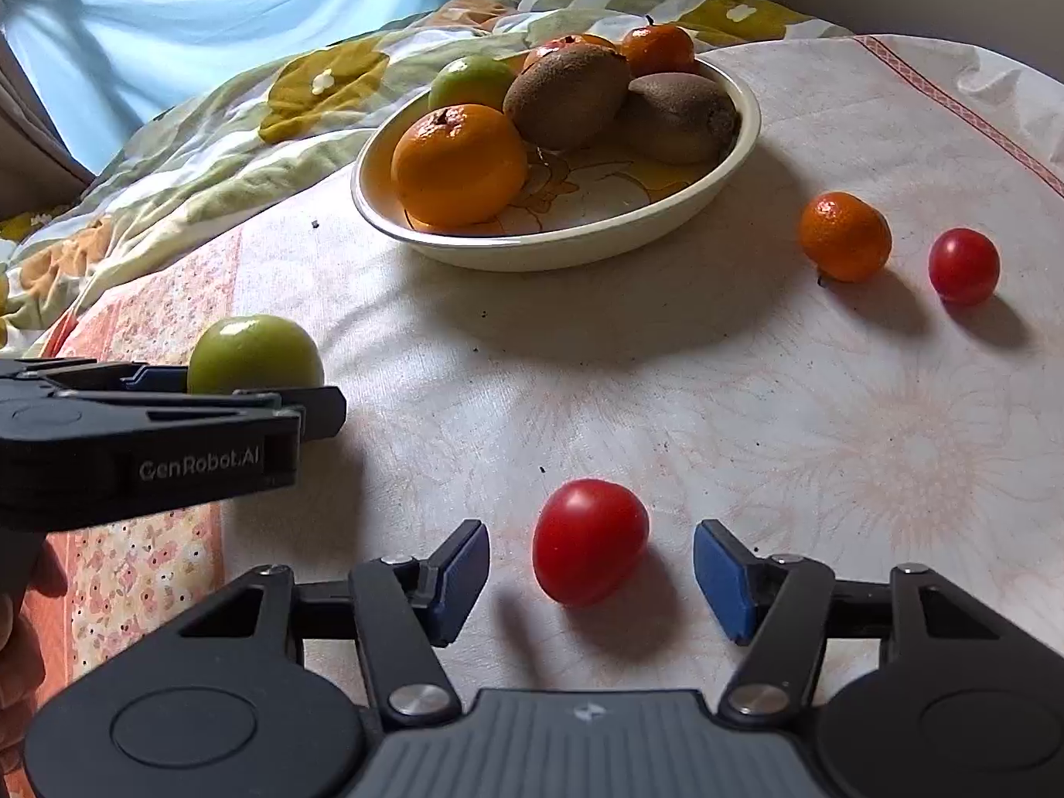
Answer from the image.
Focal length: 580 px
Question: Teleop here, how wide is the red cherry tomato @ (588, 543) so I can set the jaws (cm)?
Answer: Approximately 2.6 cm.

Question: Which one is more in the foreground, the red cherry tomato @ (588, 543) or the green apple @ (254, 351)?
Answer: The red cherry tomato.

